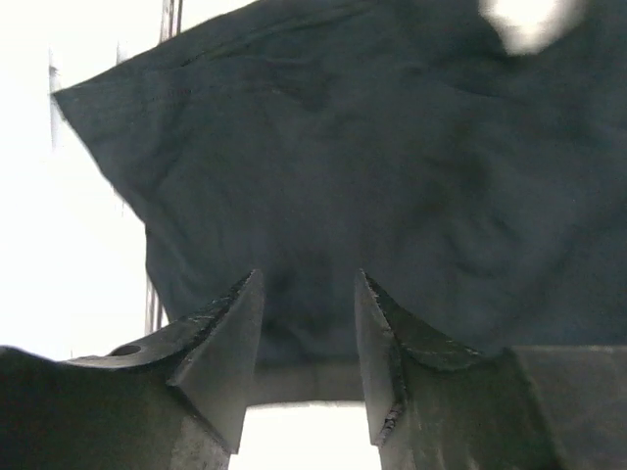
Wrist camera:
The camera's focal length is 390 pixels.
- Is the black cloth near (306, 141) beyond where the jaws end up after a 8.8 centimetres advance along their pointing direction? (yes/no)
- No
